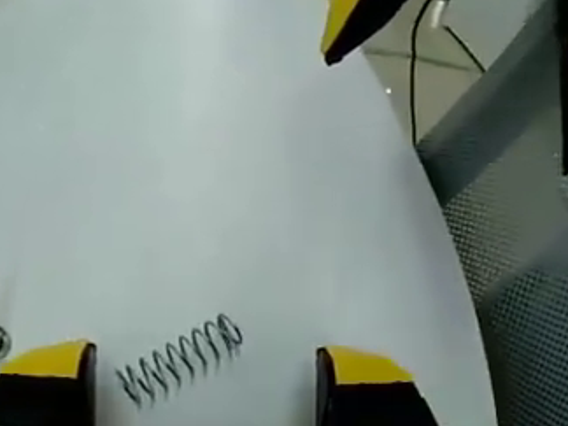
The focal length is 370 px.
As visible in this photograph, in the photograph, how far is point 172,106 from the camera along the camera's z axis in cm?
22.9

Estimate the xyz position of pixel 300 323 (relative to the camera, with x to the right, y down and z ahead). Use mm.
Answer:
(9, 50, 163)

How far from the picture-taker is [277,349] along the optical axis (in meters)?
0.153

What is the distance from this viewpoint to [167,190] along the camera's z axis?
0.189 metres

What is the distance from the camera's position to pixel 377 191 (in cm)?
21.8

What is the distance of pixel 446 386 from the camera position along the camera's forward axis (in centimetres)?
15.6

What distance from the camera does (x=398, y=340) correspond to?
0.166 m

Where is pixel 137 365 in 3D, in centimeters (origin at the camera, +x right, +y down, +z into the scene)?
(-5.7, 6.5, 13.6)

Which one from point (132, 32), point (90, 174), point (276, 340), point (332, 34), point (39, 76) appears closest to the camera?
point (332, 34)

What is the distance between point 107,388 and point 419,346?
0.142 metres

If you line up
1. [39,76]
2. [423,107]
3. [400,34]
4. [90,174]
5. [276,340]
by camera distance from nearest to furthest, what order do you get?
[276,340] → [90,174] → [39,76] → [423,107] → [400,34]

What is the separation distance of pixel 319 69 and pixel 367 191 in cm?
12.6

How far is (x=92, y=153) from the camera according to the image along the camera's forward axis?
0.193 metres

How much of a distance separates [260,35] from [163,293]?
0.245 m

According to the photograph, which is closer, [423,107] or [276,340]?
[276,340]

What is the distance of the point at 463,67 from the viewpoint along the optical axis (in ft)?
6.894

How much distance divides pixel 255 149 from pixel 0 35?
0.292 metres

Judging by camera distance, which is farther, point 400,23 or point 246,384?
point 400,23

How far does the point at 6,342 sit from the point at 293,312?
0.132m

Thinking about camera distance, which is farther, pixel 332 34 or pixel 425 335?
pixel 425 335

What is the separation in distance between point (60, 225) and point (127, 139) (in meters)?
0.069

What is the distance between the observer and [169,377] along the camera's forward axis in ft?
0.447

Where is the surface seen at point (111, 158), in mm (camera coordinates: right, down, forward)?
(-98, -30, 194)
